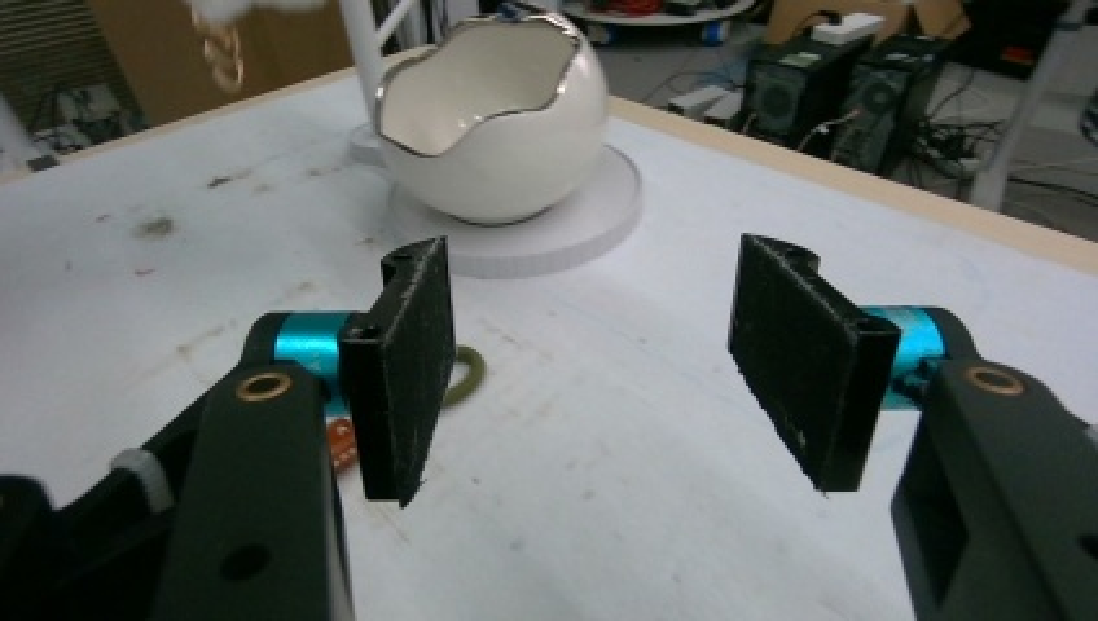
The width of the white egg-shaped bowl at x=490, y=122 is 12.4 cm.
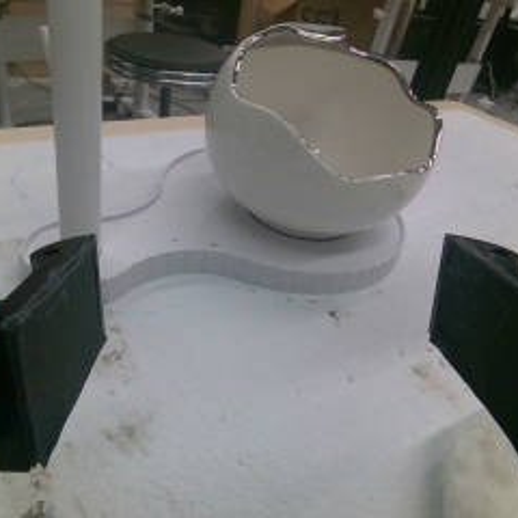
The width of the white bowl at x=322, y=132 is 12.3 cm.
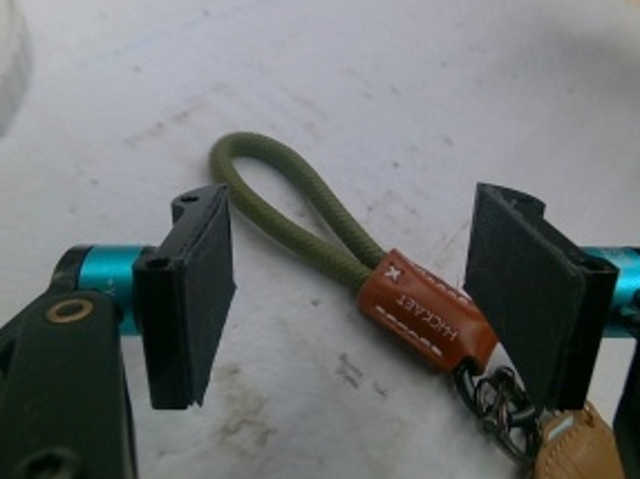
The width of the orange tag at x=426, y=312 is 2.0 cm.
